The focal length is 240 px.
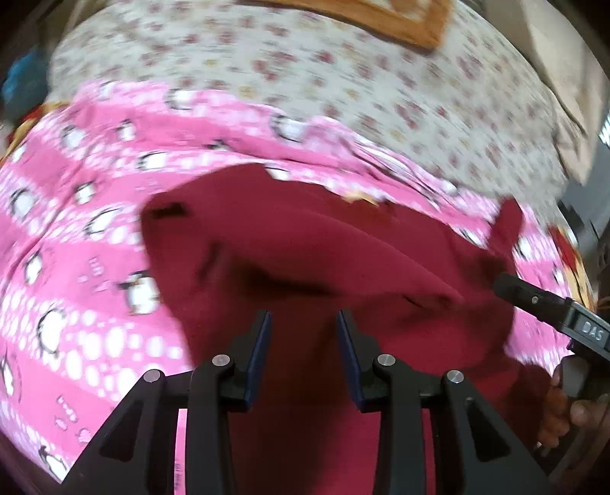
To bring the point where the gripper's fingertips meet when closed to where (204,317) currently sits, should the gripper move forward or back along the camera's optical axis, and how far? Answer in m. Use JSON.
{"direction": "forward", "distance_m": 0.023}

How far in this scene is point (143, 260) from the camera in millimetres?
181

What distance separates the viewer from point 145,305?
15.7 centimetres

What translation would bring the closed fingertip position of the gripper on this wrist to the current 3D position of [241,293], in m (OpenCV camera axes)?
(-0.048, -0.006, 0.041)

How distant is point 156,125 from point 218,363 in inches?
15.42

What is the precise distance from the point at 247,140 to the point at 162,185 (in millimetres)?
142

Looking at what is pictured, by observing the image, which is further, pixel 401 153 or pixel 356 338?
pixel 401 153

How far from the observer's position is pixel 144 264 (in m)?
0.18

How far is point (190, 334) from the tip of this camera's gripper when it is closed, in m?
0.09

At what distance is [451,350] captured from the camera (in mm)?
179

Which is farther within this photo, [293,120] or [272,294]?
[293,120]

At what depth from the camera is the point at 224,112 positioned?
11.43 inches

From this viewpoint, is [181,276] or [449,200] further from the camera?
[449,200]

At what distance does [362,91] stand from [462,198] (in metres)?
0.28

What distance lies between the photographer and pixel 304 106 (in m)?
0.32

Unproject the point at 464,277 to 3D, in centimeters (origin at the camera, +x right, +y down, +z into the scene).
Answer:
(21.6, 3.0, 26.5)

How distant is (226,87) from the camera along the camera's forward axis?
0.972ft

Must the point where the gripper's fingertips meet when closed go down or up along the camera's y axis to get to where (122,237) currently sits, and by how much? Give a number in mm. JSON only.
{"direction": "up", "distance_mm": 53}

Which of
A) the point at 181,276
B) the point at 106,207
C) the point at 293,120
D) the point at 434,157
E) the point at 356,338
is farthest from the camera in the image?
the point at 434,157

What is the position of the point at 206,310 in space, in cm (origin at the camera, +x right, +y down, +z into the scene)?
(-7.1, 4.0, 15.6)

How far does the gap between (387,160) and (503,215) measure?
29.9 centimetres

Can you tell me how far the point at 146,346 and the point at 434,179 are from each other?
1.538ft

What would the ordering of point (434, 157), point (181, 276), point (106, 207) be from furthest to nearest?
point (434, 157) > point (106, 207) > point (181, 276)

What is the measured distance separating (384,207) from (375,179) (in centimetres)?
6.8

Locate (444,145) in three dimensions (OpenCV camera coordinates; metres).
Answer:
(0.271, -0.215, 0.361)

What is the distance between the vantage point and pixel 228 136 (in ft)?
1.02

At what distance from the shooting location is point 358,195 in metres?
0.32
